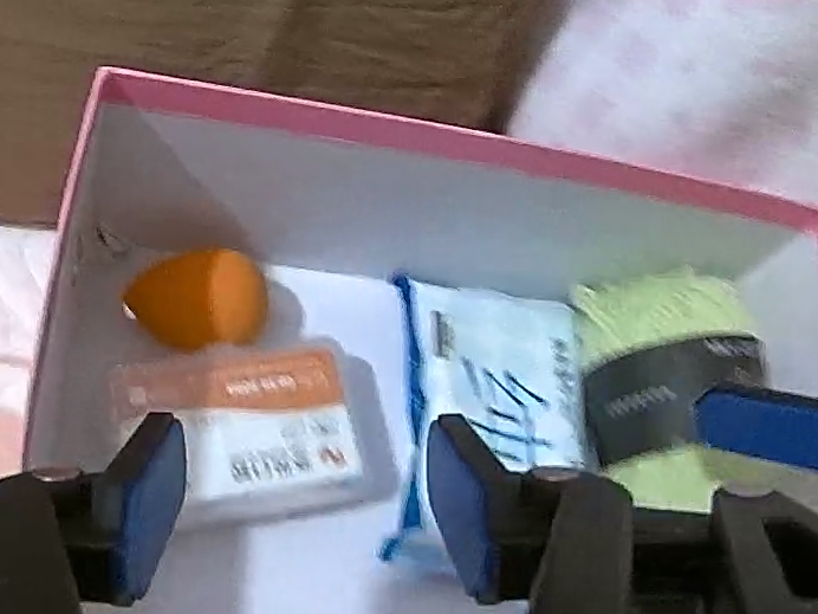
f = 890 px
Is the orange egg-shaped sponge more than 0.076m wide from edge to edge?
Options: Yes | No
No
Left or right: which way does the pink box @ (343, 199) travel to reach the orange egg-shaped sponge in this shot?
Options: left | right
left
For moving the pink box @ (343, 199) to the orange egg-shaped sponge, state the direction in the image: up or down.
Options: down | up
down
